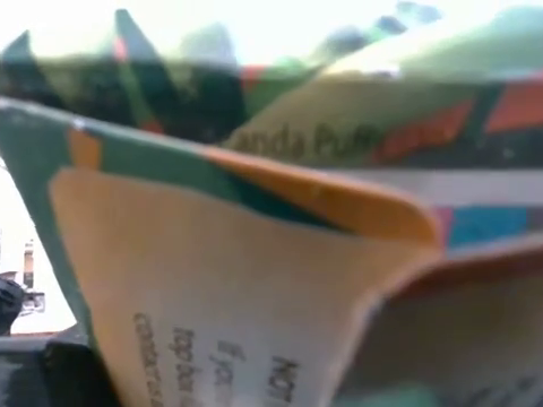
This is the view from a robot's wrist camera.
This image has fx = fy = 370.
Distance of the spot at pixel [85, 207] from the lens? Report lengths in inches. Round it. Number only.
2

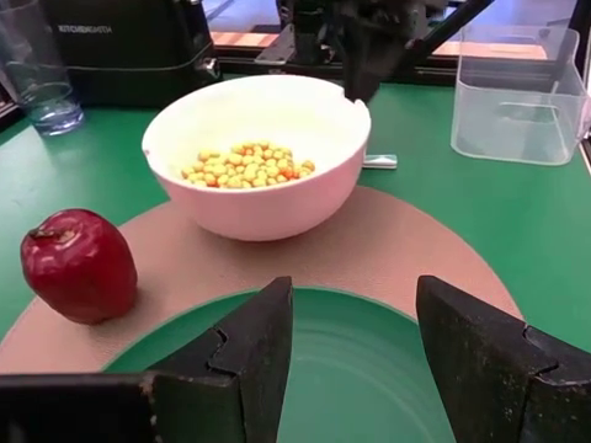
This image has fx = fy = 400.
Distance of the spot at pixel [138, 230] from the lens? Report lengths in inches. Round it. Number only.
15

